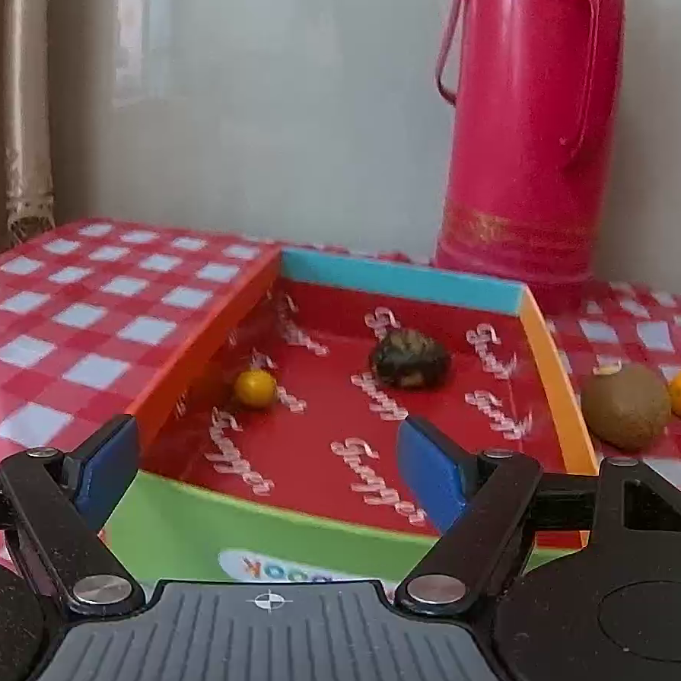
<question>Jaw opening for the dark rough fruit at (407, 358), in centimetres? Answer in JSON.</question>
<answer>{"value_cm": 4}</answer>
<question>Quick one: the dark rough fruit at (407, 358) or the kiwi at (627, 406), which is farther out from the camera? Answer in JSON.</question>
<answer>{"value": "dark rough fruit"}</answer>
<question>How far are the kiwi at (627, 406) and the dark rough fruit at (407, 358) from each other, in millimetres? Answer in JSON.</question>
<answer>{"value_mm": 130}</answer>
